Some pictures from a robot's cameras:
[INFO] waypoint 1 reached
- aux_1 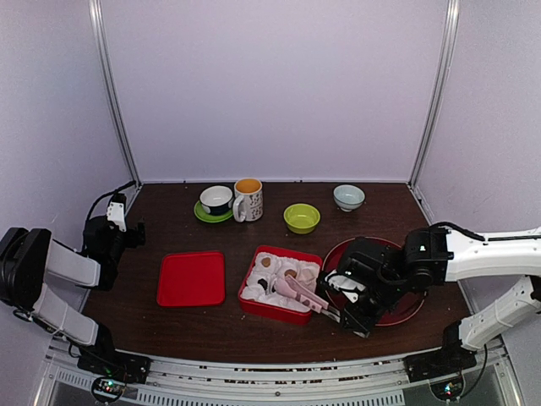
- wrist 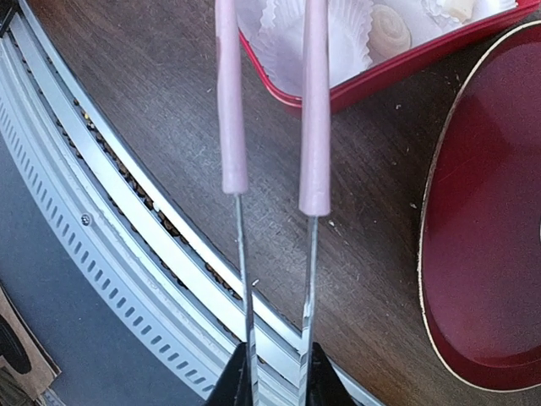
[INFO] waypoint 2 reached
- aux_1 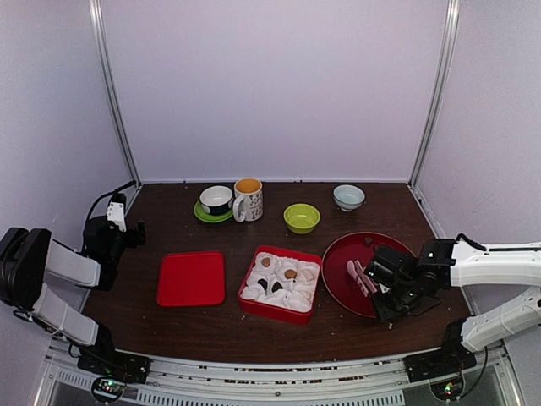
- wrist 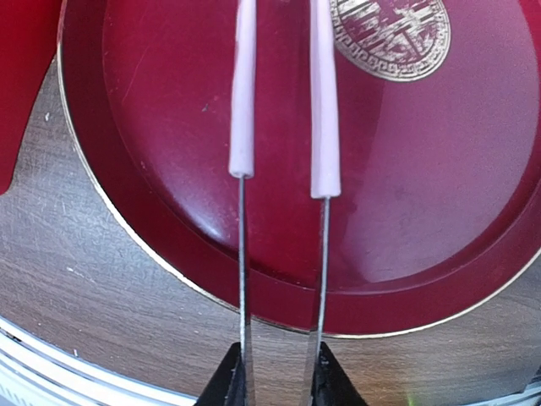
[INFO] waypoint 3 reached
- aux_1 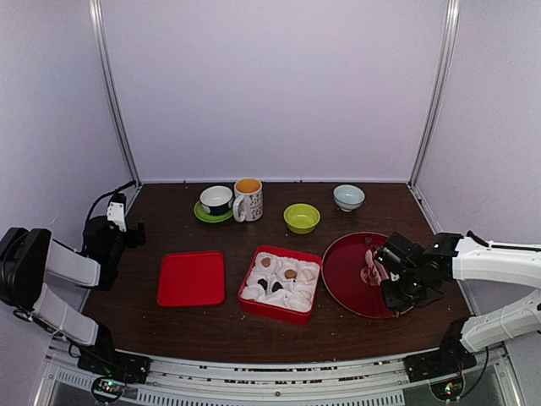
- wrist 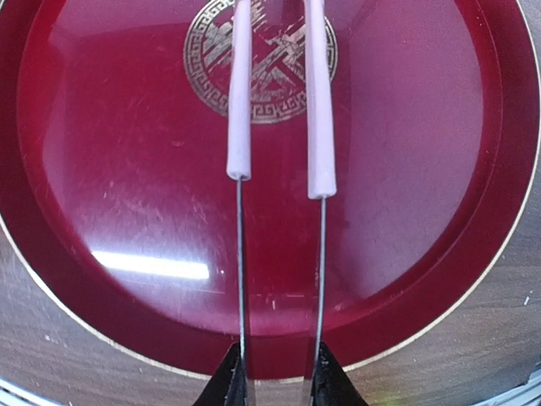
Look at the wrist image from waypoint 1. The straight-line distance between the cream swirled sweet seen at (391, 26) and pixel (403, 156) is 8.2 cm.
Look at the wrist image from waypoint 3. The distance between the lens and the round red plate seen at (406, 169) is 12.7 cm.
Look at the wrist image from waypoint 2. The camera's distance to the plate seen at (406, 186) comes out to 12.6 cm.
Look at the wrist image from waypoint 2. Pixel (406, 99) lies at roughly 11.8 cm from the camera.
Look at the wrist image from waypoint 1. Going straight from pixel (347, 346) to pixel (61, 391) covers 42.8 cm.
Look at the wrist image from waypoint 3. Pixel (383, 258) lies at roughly 13.3 cm from the camera.
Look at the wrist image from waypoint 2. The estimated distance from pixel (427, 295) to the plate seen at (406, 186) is 5.9 cm.
